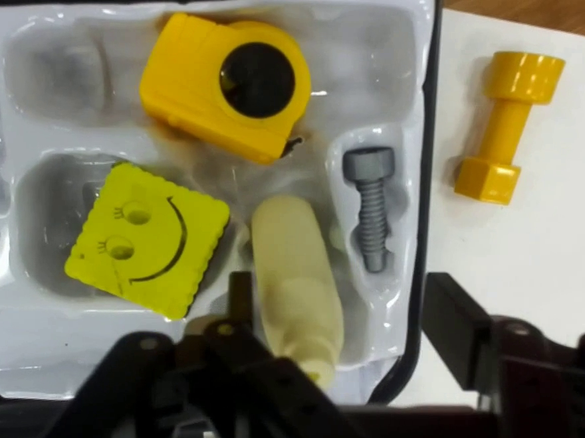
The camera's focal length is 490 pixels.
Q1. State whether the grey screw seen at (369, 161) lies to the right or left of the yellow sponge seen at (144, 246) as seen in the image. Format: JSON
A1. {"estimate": "right"}

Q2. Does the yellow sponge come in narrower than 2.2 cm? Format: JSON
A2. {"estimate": false}

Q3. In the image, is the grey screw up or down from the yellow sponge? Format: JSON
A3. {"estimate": "up"}

